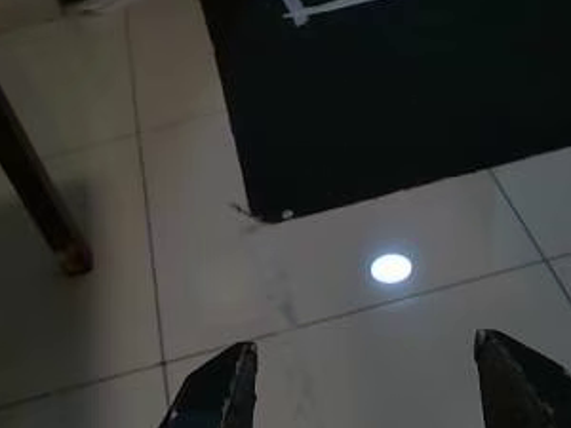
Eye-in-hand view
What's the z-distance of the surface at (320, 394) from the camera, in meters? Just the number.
0.970
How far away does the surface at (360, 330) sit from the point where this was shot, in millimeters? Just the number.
1029
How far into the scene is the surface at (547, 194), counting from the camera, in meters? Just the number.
1.142
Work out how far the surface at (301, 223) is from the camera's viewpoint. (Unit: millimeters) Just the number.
1195
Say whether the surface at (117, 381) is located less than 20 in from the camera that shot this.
Nope.
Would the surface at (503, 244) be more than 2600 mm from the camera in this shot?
Nope.
